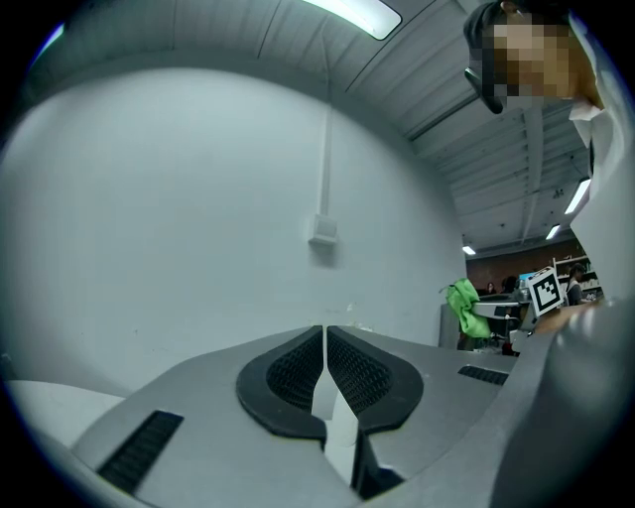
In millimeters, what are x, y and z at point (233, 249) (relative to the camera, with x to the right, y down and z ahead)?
(-234, -12, 369)

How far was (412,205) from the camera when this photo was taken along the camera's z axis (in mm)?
862

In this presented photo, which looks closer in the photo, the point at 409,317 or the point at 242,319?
the point at 242,319

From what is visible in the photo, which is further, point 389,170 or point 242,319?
point 389,170

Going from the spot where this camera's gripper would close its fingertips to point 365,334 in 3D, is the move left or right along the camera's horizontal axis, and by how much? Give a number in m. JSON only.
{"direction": "right", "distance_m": 0.022}

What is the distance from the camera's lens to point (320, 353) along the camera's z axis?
0.097m

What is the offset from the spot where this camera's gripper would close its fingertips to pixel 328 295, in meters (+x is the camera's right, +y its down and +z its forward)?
(0.018, 0.082, 0.370)

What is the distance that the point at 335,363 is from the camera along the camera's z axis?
9.1 cm

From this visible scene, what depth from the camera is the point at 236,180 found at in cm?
39.5

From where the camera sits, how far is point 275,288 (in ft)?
1.328

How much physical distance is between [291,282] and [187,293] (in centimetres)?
28.2

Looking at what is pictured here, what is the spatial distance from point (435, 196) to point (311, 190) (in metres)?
1.285

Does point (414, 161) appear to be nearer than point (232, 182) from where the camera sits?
No

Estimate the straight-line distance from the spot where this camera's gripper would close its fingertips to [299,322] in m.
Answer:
0.351

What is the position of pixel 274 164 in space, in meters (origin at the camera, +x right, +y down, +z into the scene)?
(-0.162, -0.311, 0.462)

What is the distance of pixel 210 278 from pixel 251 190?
0.917 feet

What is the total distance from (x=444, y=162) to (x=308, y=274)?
2.068 meters

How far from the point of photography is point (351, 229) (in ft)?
1.883

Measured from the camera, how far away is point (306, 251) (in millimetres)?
468

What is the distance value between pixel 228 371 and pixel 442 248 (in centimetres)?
138.9

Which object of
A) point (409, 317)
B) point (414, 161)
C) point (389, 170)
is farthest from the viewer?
point (414, 161)

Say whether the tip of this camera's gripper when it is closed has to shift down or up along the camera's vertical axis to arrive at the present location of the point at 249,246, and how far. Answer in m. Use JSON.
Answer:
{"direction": "up", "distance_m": 0.074}

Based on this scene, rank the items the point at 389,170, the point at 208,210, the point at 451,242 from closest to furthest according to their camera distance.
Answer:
the point at 208,210 < the point at 389,170 < the point at 451,242

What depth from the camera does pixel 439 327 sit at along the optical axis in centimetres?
82.8

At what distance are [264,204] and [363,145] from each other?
703 millimetres

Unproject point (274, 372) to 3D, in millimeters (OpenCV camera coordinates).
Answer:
(-22, 56, 58)

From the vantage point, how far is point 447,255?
3.478 feet
